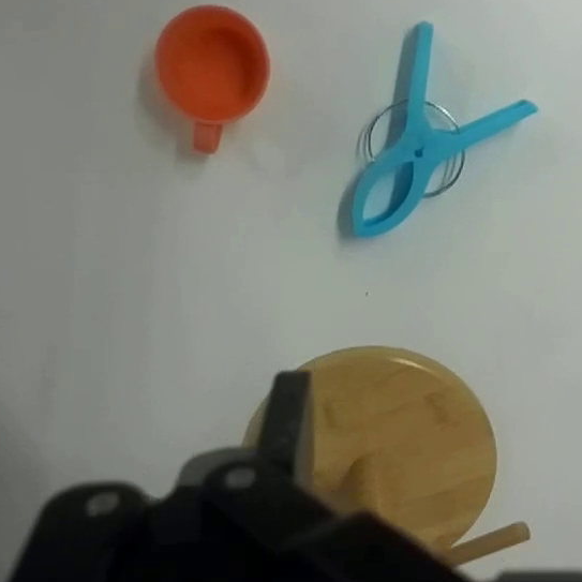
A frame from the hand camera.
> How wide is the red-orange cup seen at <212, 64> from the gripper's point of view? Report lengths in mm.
Maybe 60 millimeters.
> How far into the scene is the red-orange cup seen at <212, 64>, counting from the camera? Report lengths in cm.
Depth: 42.0 centimeters.
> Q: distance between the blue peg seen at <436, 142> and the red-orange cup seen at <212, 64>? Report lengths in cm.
About 12.8 centimeters, straight-line.
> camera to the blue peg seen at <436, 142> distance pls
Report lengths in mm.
It's roughly 440 millimeters from the lens.
